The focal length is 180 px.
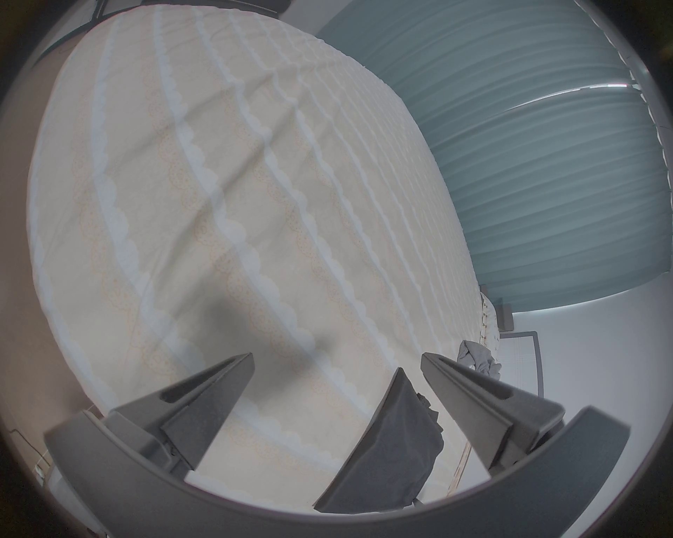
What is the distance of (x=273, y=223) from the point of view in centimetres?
15.7

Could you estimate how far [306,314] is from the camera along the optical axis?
0.543 ft

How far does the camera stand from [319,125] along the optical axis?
0.744ft

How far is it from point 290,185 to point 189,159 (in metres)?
0.10

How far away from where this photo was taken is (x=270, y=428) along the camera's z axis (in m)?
0.12

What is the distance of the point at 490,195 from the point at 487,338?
1.04m

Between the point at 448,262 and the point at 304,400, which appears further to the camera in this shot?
the point at 448,262

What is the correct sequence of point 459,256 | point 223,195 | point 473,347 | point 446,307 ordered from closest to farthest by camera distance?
point 223,195, point 446,307, point 473,347, point 459,256

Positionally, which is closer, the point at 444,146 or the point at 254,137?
the point at 254,137

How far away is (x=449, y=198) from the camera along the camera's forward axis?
0.95 meters

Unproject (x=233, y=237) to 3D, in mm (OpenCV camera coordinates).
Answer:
(-80, -25, 131)

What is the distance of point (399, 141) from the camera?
1.584 feet

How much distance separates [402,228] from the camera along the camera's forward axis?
13.28 inches

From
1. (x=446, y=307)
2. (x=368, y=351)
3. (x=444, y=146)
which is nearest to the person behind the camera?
(x=368, y=351)

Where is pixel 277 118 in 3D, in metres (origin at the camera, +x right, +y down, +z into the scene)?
(-0.069, -0.181, 0.174)

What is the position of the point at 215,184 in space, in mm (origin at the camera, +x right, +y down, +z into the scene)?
(-97, -68, 123)

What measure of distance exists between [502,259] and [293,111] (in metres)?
1.81

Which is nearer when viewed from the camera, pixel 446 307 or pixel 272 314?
pixel 272 314

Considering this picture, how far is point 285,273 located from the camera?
158 millimetres

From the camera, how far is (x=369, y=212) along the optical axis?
26.9 centimetres

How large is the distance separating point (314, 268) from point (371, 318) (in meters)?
0.10

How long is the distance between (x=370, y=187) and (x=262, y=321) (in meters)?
0.26

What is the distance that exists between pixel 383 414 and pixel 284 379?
15.9cm
